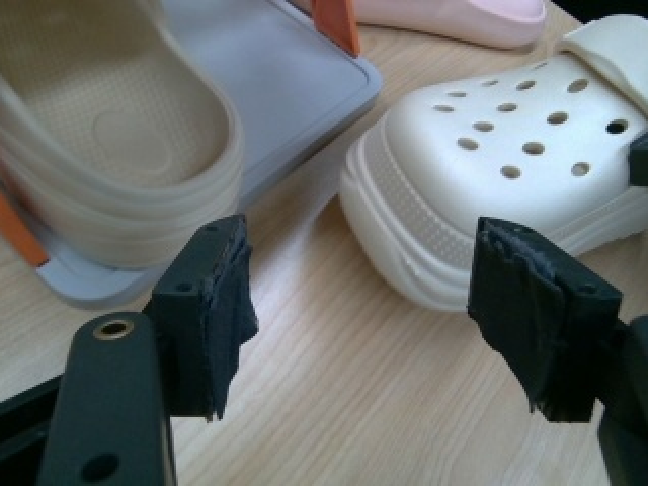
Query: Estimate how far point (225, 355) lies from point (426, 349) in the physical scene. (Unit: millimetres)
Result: 159 millimetres
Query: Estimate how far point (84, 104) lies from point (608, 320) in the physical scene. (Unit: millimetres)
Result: 209 millimetres
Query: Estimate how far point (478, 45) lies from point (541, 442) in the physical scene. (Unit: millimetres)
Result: 320 millimetres
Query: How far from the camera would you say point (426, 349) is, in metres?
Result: 0.224 metres
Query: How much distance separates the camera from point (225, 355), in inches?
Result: 3.4 inches
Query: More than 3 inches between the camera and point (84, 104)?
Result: Yes
